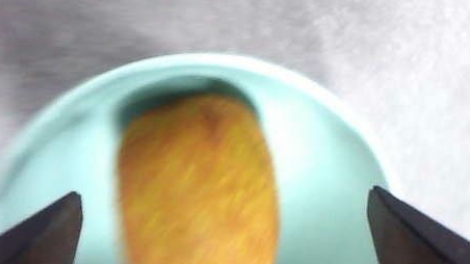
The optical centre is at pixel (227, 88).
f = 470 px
<question>In the camera's frame, with x forward, y right, z up, what is the (x, y, z) position of the golden fruit in m?</question>
<answer>(0.143, -0.008, -0.033)</answer>
